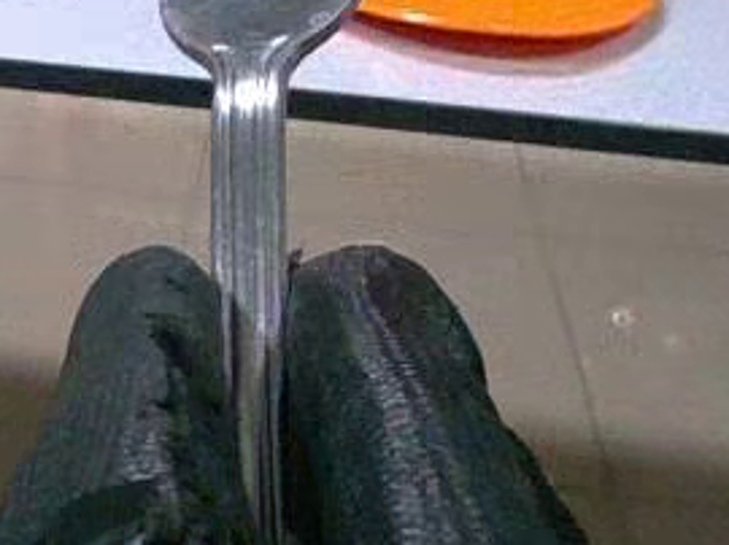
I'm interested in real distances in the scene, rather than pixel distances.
spatial distance the spot at pixel (x=252, y=114) to the spot at pixel (x=76, y=349)	1.5 inches
depth reading for the spot at pixel (x=309, y=308)	3.5 inches
nearer to lens (the spot at pixel (x=252, y=114) / the spot at pixel (x=76, y=349))	the spot at pixel (x=76, y=349)
closest to lens, the spot at pixel (x=700, y=71) or the spot at pixel (x=301, y=381)	the spot at pixel (x=301, y=381)
nearest to cam (the spot at pixel (x=284, y=408)|the spot at pixel (x=662, y=33))	the spot at pixel (x=284, y=408)
true distance the spot at pixel (x=284, y=408) to the spot at pixel (x=301, y=381)	0.2 inches
